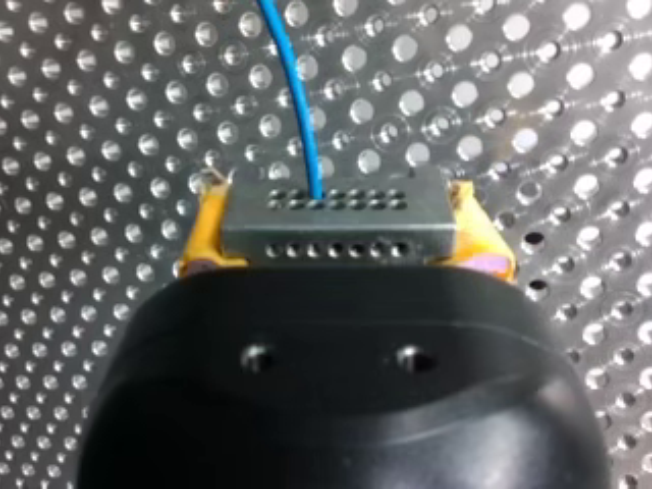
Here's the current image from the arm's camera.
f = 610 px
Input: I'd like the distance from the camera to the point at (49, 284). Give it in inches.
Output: roughly 12.7 in
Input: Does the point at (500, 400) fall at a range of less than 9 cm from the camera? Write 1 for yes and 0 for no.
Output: 1
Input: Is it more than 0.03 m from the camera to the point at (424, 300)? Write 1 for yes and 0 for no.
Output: 1
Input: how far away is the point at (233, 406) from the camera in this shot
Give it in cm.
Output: roughly 6.2 cm
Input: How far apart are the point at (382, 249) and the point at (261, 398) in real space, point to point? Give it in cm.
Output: roughly 5.5 cm
